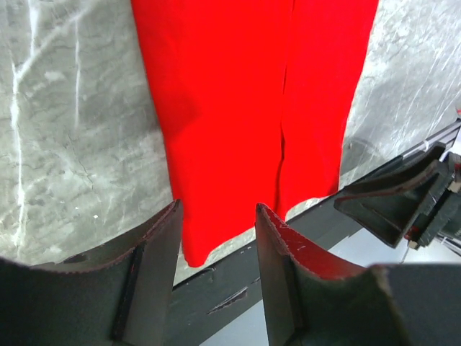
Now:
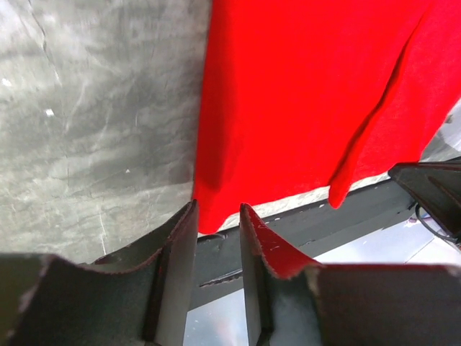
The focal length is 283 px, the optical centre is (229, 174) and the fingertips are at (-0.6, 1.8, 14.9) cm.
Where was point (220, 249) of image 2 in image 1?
[214, 280]
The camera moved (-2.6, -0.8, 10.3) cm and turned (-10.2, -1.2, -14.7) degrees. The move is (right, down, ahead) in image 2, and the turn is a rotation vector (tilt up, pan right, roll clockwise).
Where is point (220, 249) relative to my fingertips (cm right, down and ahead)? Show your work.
In image 1: (214, 280)
Lens distortion: small
With the camera's turn undone = (214, 280) rotated by (10.2, 1.2, 14.7) degrees = (202, 220)
Parallax in y = 220 - 249 = -29 px
Pixels from centre = 220 - 174 = 46 px
Depth = (focal length * move down - pixels from centre * move ahead) / parallax = (283 * (-0.8) - 46 * 10.3) / (-29) = (-226.4 - 473.8) / (-29) = -700.2 / (-29) = 24.1 cm
Right of the camera = (x - centre x) * depth / focal length = (220 - 229) * 24.1 / 283 = -0.8 cm
Down from the camera = (y - centre y) * depth / focal length = (249 - 174) * 24.1 / 283 = 6.4 cm
Offset = (right, down, depth) - fingertips = (-0.8, 6.4, 24.1) - (-0.6, 1.8, 14.9) = (-0.2, 4.6, 9.2) cm
Is that point where the fingertips would close? no
